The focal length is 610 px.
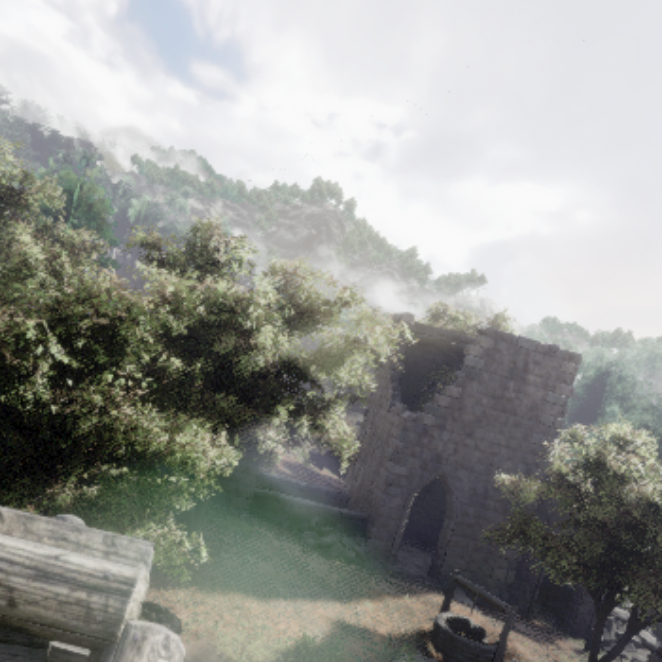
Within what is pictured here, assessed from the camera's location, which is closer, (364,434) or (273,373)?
(273,373)

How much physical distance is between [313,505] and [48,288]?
1477 centimetres

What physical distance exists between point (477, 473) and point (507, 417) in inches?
95.4

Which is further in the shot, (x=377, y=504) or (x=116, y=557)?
(x=377, y=504)

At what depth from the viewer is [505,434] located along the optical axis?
22784mm

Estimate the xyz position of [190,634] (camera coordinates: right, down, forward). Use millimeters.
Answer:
(-3076, 6673, 12367)

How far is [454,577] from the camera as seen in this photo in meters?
16.8

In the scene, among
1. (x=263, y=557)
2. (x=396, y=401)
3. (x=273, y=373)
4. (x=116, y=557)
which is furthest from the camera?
(x=396, y=401)

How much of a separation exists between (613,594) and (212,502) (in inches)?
508

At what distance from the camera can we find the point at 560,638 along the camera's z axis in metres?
22.5

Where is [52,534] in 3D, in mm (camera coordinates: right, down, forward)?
(-1690, 1248, 3482)

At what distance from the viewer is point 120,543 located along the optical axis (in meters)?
3.64

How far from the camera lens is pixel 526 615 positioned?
24.0 metres

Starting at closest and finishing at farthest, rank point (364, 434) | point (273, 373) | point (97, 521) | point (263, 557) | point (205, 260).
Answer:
point (97, 521) → point (273, 373) → point (205, 260) → point (263, 557) → point (364, 434)

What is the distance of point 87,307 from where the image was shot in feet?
28.4

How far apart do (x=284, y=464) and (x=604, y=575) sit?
1885cm

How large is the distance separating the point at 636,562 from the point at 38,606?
15.7 m

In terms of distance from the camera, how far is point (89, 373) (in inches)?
410

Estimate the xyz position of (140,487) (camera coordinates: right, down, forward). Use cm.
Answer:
(-296, 248, 907)

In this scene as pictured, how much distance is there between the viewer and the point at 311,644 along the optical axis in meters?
12.5

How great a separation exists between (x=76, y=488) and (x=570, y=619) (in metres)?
22.5

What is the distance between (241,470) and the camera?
2107cm

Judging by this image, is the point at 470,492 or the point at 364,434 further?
the point at 364,434
